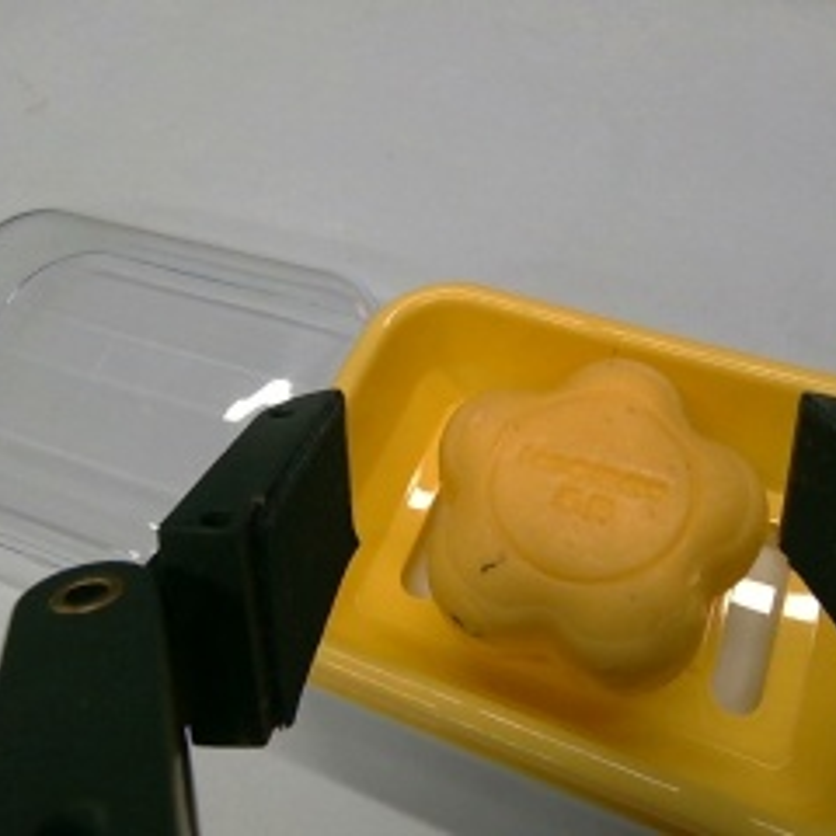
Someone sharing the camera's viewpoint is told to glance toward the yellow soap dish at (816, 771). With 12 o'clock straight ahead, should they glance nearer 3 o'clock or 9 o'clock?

3 o'clock

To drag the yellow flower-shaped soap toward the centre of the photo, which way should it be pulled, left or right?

left

